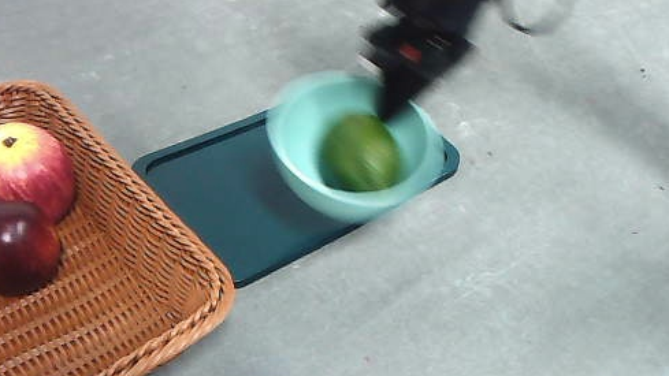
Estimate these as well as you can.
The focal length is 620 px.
Quick check: the avocado wider than 3.1cm? Return a boolean. Answer: true
closest to cam between the tray and the basket? Answer: The nearer one is the basket.
From the tray near (240, 203), how far is the basket near (70, 326)? Answer: Close to 16.5cm.
